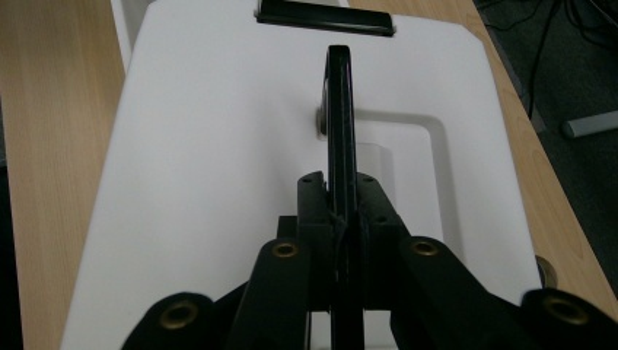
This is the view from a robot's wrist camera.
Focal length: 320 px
**What depth would a depth sensor at the camera report for point column 184, row 98?
Options: 180 mm | 554 mm | 316 mm**
180 mm

**Give me the range from the camera to point column 599, row 270.
Options: 629 mm | 376 mm**
376 mm

**Please estimate how far point column 35, row 263 lies from point column 38, row 197.
Options: 30 mm | 141 mm | 65 mm | 308 mm**
65 mm

